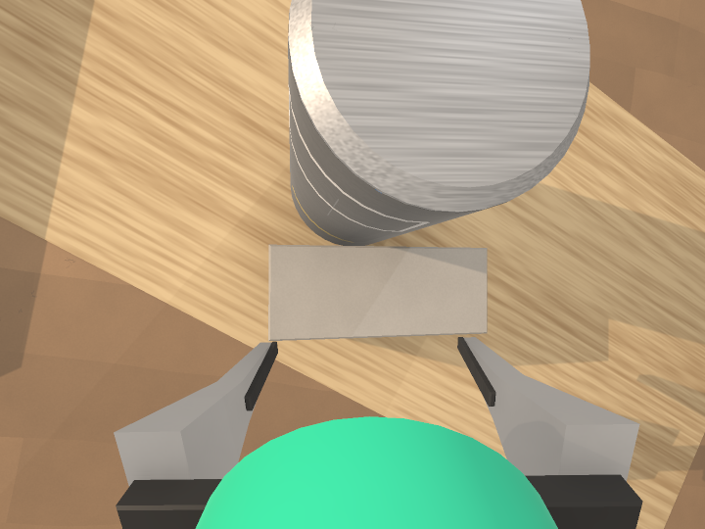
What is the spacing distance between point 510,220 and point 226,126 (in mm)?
169

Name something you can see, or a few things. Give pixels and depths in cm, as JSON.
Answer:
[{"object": "block", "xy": [375, 291], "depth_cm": 13.5}, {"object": "can", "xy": [427, 108], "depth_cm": 6.4}]

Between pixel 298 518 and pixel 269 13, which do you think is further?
pixel 269 13

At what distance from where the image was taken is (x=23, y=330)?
15.7 centimetres

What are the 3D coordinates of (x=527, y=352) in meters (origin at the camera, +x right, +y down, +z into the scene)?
(0.106, 0.053, 0.203)

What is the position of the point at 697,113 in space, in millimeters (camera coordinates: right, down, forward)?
(235, -103, 229)

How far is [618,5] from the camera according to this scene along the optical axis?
0.716ft

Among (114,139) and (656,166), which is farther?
(656,166)

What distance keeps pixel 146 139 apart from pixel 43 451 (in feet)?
0.511

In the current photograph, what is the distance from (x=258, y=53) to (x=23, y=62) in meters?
0.108

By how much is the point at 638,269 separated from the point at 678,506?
0.159m

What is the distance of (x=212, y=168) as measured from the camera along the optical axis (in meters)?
0.172

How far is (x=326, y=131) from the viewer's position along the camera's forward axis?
0.208ft

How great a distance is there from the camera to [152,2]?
16.8cm

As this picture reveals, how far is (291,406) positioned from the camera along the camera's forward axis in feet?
0.585

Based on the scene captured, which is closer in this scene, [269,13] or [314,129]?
[314,129]

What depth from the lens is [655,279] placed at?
22.1cm

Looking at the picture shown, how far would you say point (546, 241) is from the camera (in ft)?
0.677
